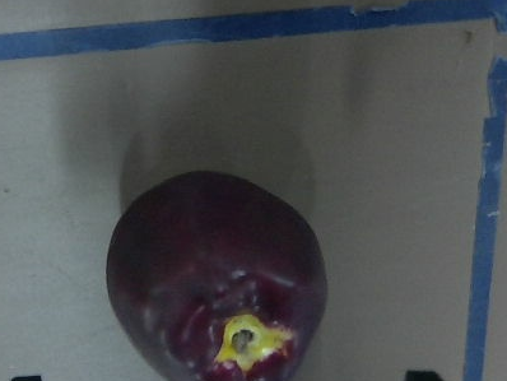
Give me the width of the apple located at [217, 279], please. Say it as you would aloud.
Eight centimetres
